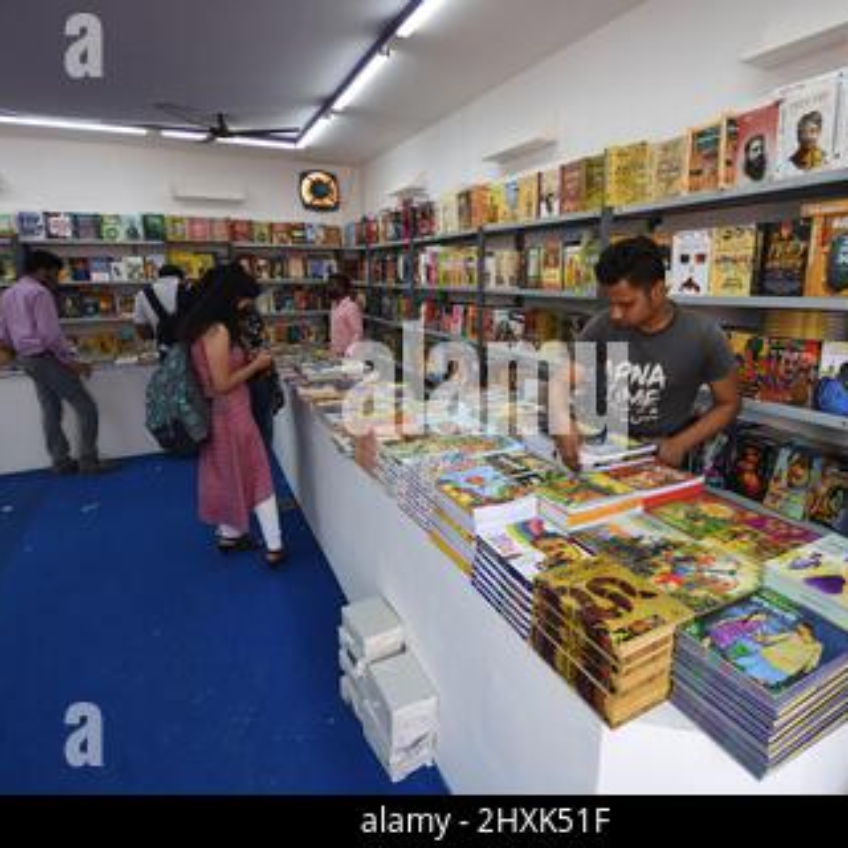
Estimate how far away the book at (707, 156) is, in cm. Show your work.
Opposite edges: (708, 123), (703, 191)
Real size ≈ 27.5 cm
Size in pixels = √((708 − 703)² + (191 − 123)²) = 68 px
Focal length ≈ 560 px
Depth = focal length × real size / size in pixels = 560 × 27.5 / 68 = 226.5 cm
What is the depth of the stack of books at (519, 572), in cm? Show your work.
Opposite edges: (549, 523), (488, 604)
Real size ≈ 23.3 cm
Size in pixels = √((549 − 488)² + (604 − 523)²) = 101 px
Depth = focal length × real size / size in pixels = 560 × 23.3 / 101 = 129.2 cm
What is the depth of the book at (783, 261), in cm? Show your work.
Opposite edges: (787, 218), (781, 296)
Real size ≈ 28.5 cm
Size in pixels = √((787 − 781)² + (296 − 218)²) = 78 px
Depth = focal length × real size / size in pixels = 560 × 28.5 / 78 = 204.6 cm
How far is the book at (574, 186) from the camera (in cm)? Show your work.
Opposite edges: (572, 160), (572, 213)
Real size ≈ 28.3 cm
Size in pixels = 213 − 160 = 53 px
Depth = focal length × real size / size in pixels = 560 × 28.3 / 53 = 299.0 cm
